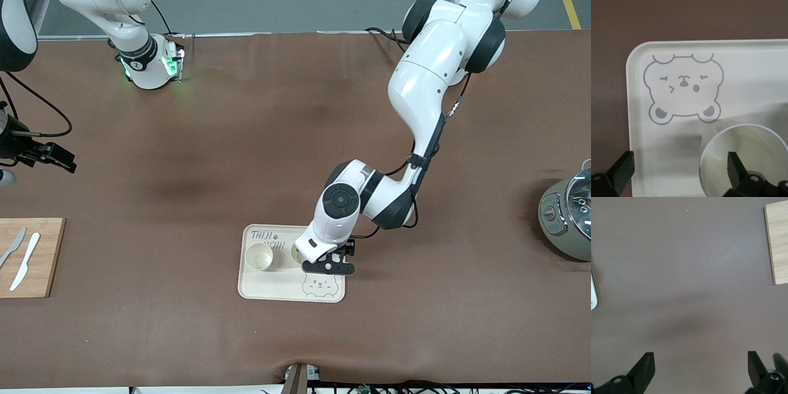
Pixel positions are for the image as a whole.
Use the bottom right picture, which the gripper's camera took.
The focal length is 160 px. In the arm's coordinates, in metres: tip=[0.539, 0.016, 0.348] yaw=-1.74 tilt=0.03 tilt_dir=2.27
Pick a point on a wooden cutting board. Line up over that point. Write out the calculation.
Wooden cutting board: pixel (780, 250)
Spot straight below the gripper: (708, 299)
Offset right in the picture ≈ 0.220 m
Offset up in the picture ≈ 0.150 m
Picture right, in the arm's axes = (cos(yaw), sin(yaw)) = (cos(-1.74), sin(-1.74)) = (-0.168, -0.986)
Picture up, in the arm's axes = (-sin(yaw), cos(yaw)) = (0.986, -0.168)
Move = offset right * picture right + offset up * picture up = 0.220 * (-0.168, -0.986) + 0.150 * (0.986, -0.168) = (0.111, -0.242) m
Goal = tip + move = (0.539, 0.016) + (0.111, -0.242) = (0.650, -0.226) m
Length of the move = sqrt(0.111^2 + (-0.242)^2) = 0.266 m
Lined up already (within 0.02 m)? 0.266 >= 0.02, so no
